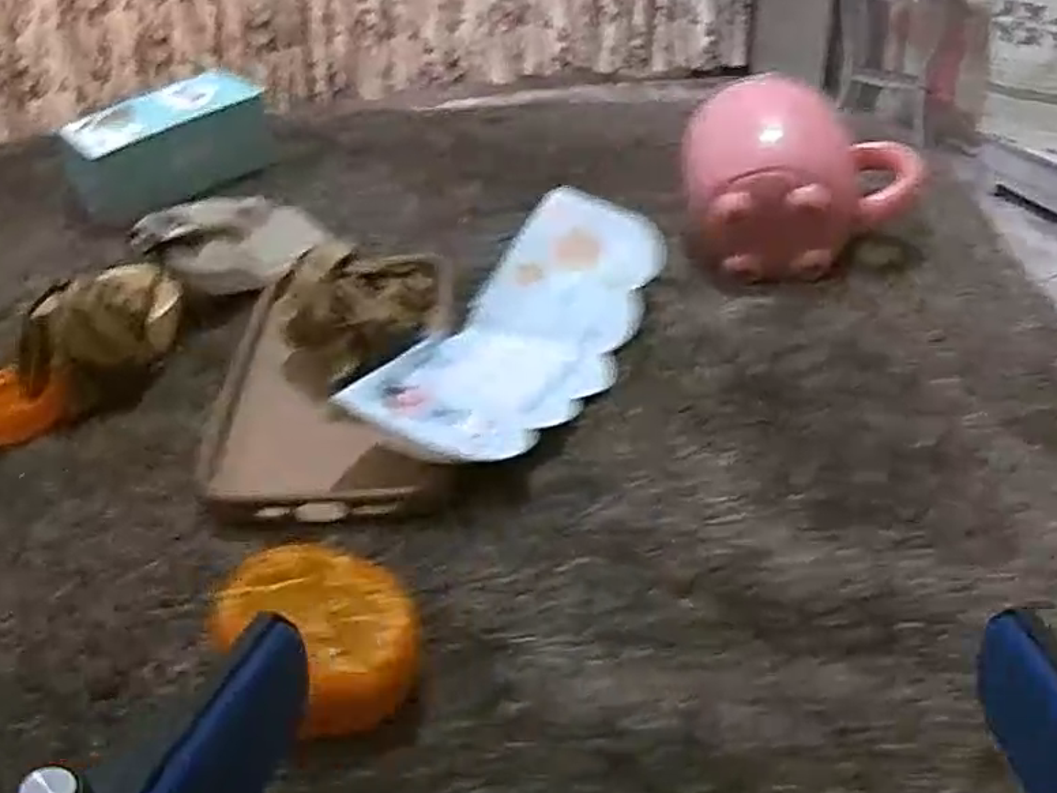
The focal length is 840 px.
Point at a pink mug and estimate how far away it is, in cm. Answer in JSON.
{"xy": [771, 199], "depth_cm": 32.8}
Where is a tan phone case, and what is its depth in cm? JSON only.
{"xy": [294, 431], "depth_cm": 24.6}
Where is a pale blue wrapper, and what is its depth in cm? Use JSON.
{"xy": [519, 349], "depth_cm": 28.1}
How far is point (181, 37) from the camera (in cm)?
200.9
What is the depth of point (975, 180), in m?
2.185
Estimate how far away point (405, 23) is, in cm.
243.2
